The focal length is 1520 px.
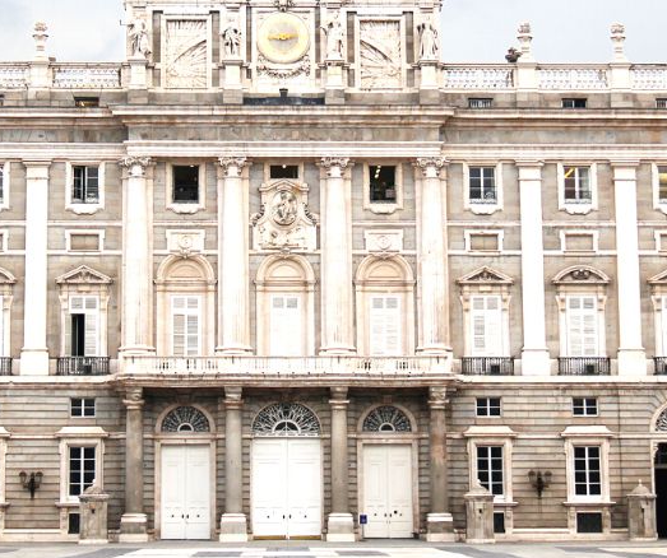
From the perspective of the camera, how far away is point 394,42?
2273 inches

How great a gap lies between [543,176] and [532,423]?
9.30 m

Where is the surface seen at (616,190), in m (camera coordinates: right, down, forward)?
(10.65, -3.34, 57.53)

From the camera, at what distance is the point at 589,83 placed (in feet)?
192

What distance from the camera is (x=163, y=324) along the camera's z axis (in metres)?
55.9

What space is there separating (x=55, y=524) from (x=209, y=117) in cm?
1583

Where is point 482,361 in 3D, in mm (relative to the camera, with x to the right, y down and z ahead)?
(5517, 3038, 56587)

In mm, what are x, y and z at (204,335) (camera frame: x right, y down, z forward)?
(-4750, 2091, 56026)

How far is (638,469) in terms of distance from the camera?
2213 inches

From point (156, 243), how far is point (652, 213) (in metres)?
18.7

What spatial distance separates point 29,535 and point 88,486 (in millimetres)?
2710

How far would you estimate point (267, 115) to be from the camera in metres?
56.0

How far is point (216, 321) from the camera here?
5596 centimetres

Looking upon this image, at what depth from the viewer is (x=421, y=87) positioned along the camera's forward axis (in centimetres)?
5701

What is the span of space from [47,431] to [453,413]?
1487 cm

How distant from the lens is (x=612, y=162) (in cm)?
5756

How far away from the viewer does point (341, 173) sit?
56290mm

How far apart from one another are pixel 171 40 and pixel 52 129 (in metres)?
5.62
